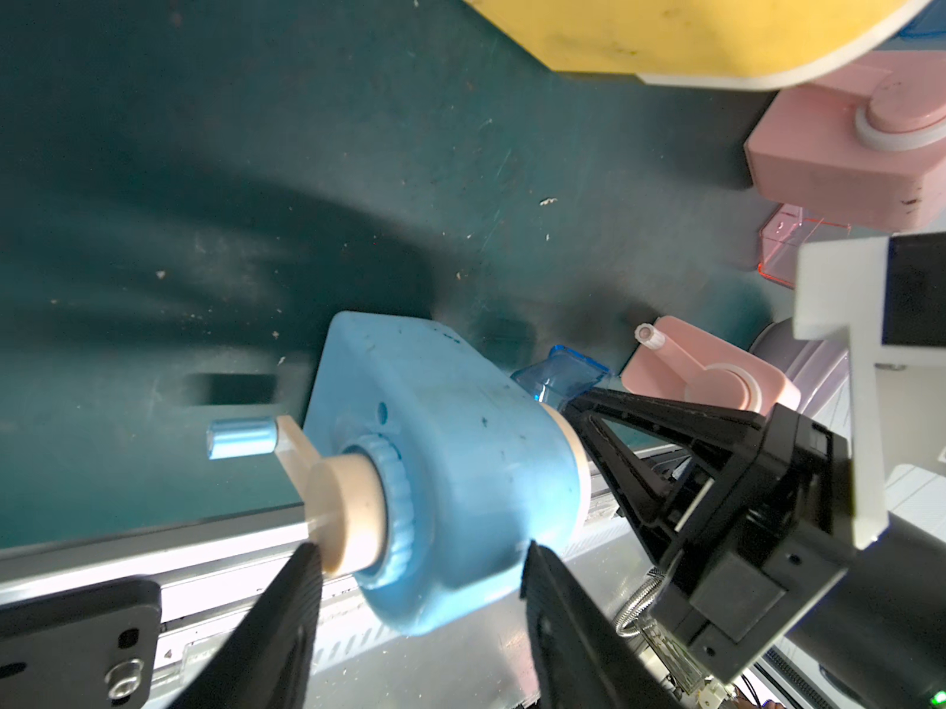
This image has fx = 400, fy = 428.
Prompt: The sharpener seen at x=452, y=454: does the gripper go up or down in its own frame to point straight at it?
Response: Up.

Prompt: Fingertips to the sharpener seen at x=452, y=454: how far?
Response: 1.2in.

